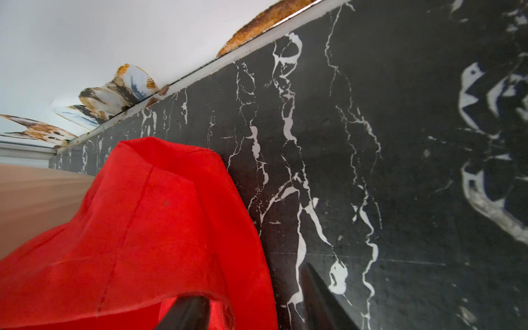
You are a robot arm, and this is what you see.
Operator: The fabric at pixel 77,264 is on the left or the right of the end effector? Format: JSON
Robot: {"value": "left"}
